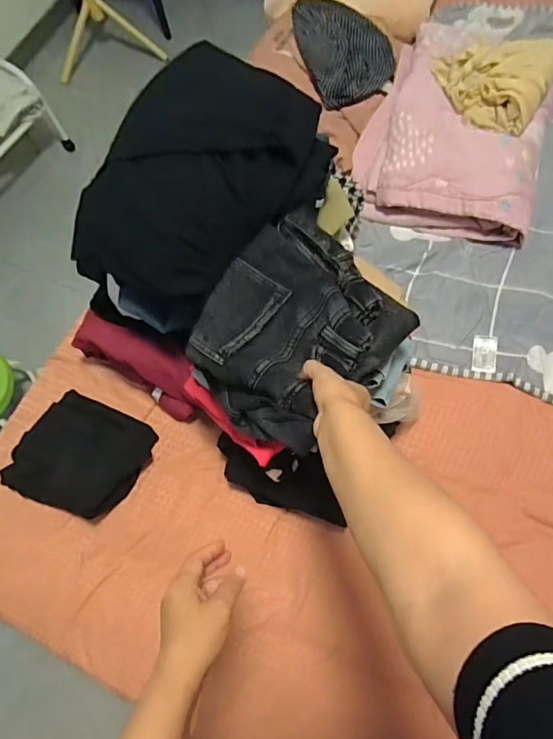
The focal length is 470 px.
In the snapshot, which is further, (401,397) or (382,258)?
(382,258)

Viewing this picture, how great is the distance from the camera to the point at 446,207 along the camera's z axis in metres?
0.904

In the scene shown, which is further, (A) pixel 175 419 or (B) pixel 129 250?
(A) pixel 175 419

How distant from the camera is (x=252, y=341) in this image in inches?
23.07

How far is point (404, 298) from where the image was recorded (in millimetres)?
891

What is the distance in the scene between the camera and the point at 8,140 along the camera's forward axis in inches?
67.34

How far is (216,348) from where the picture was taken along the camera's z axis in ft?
1.889

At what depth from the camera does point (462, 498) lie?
0.758 metres

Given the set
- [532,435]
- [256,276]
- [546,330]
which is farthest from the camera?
[546,330]

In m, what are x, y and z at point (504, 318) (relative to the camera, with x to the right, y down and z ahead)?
(0.428, -0.092, 0.866)

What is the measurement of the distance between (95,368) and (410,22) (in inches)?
41.49

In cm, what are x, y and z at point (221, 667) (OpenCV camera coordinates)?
(-8.6, 46.3, 68.4)

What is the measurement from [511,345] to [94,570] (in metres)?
0.822

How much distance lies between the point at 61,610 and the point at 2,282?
1401 mm

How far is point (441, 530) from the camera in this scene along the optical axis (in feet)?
1.008

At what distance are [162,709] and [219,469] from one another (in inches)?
18.95

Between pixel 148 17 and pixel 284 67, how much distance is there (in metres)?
1.552

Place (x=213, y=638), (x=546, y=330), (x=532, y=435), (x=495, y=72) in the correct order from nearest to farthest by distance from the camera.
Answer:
(x=213, y=638) < (x=532, y=435) < (x=546, y=330) < (x=495, y=72)

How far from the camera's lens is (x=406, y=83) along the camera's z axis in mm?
1004

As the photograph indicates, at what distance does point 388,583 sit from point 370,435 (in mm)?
138

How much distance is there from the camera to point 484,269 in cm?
90.7

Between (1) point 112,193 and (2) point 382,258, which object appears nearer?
(1) point 112,193

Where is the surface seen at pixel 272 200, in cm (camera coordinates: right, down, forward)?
(-0.3, -21.8, 64.0)
